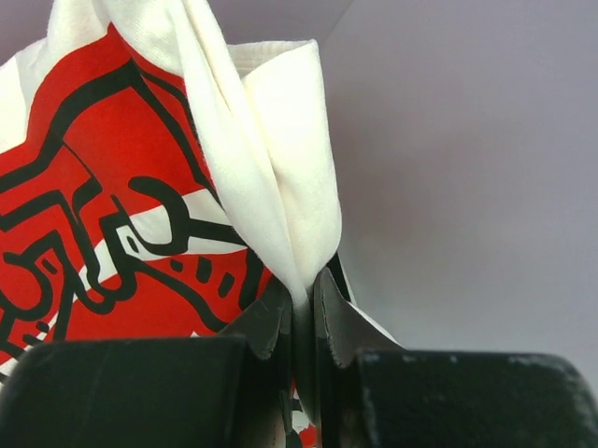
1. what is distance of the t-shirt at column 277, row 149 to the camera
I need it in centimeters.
12 centimeters
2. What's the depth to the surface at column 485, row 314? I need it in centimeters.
26 centimeters
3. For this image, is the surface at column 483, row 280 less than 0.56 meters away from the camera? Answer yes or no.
yes
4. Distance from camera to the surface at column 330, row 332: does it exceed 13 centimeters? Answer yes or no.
no
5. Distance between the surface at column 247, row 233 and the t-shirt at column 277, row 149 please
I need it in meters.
0.03 meters
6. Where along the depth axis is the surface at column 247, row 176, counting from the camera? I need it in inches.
4 inches
